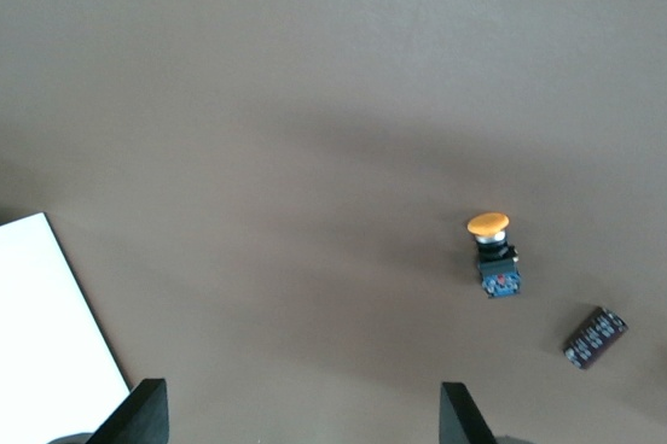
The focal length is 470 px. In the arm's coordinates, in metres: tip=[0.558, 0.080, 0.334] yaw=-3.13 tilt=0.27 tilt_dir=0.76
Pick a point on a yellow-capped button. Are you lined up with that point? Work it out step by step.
Yellow-capped button: at (487, 225)
Spot straight below the gripper: (390, 186)
Gap right in the image: about 0.095 m
Gap up in the image: about -0.029 m
Image right, in the arm's axes = (cos(yaw), sin(yaw)) = (cos(-3.13), sin(-3.13)) = (-1.000, -0.012)
Image up, in the arm's axes = (-sin(yaw), cos(yaw)) = (0.012, -1.000)
Move = gap right * image right + gap up * image up = 0.095 * (-1.000, -0.012) + (-0.029) * (0.012, -1.000) = (-0.095, 0.028) m
Goal = tip + move = (0.558, 0.080) + (-0.095, 0.028) = (0.463, 0.108) m
Distance to move = sqrt((-0.095)^2 + 0.028^2) = 0.099 m
Lined up (within 0.02 m)? 0.099 >= 0.02, so no
